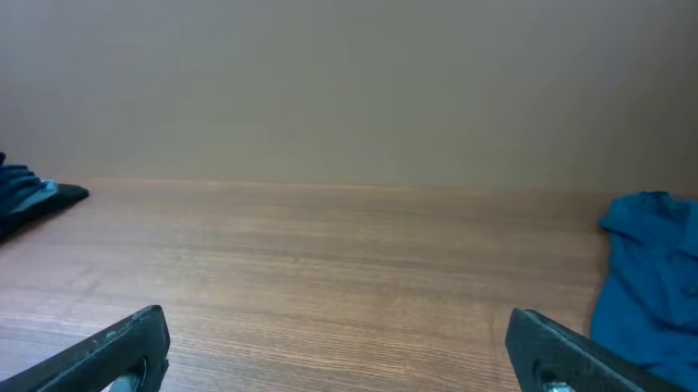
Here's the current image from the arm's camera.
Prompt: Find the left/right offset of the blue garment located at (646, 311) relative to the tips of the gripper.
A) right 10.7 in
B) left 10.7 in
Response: A)

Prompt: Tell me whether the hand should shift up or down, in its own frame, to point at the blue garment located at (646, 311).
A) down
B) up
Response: A)

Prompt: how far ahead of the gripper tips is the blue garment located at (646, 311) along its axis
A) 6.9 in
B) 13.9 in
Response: A)

